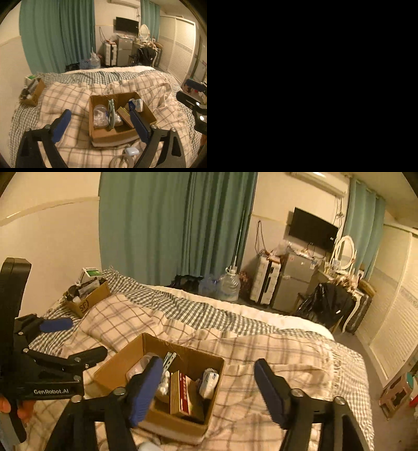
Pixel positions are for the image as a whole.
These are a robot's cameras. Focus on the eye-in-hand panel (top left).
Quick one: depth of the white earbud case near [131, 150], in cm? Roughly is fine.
20 centimetres
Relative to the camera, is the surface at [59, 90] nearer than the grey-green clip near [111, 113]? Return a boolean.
false
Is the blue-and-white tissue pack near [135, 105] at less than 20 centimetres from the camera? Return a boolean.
false
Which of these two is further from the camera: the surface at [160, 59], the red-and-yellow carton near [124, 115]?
the surface at [160, 59]
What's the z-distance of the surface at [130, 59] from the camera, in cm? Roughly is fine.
165 centimetres
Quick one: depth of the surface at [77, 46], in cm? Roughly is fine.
199 centimetres
